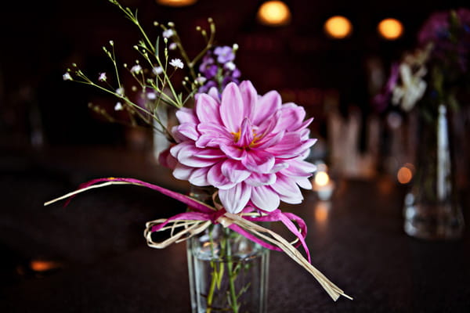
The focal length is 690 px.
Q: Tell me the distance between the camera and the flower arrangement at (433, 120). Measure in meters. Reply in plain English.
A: About 0.855 meters.
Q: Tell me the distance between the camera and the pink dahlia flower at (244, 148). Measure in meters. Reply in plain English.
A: About 0.543 meters.
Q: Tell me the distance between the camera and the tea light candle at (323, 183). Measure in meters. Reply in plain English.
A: About 1.094 meters.
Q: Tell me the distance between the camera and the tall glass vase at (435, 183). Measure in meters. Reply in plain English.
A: About 0.860 meters.
